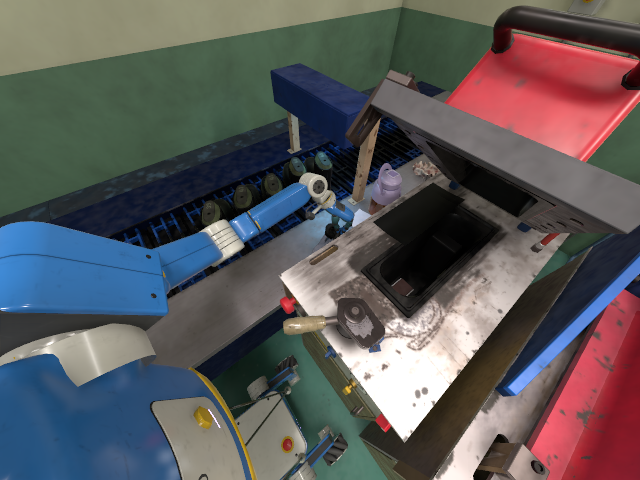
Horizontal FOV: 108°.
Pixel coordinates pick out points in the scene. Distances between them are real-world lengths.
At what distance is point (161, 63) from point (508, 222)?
1696mm

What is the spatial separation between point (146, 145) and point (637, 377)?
2.015m

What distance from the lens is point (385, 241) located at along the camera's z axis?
0.675 m

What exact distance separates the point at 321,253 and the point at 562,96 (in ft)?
1.705

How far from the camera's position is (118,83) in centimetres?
112.5

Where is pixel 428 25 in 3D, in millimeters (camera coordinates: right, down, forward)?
(820, -1620, 1741)

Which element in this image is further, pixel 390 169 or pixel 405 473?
pixel 390 169

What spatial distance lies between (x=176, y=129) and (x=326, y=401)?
1.775 metres

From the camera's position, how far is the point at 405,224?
709mm

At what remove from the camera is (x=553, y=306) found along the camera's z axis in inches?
21.96

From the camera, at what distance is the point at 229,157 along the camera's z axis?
124.7 cm

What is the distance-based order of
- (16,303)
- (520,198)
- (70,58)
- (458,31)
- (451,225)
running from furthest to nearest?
(458,31), (70,58), (451,225), (520,198), (16,303)

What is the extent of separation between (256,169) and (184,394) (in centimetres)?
104.7

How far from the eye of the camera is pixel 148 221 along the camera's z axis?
1035 mm

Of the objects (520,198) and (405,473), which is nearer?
(405,473)

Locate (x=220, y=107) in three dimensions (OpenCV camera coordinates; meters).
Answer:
(-0.637, -0.848, 1.475)

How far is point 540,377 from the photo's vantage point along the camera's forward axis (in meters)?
0.474

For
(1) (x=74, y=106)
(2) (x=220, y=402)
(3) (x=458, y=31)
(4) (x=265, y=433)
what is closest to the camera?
(2) (x=220, y=402)

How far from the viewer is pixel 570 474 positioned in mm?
357

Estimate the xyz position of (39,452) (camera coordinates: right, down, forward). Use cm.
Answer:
(-19.1, 14.4, 15.7)

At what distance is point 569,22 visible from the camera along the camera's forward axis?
226mm

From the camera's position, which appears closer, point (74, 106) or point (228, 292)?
point (228, 292)

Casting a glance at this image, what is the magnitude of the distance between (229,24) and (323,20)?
0.651 meters
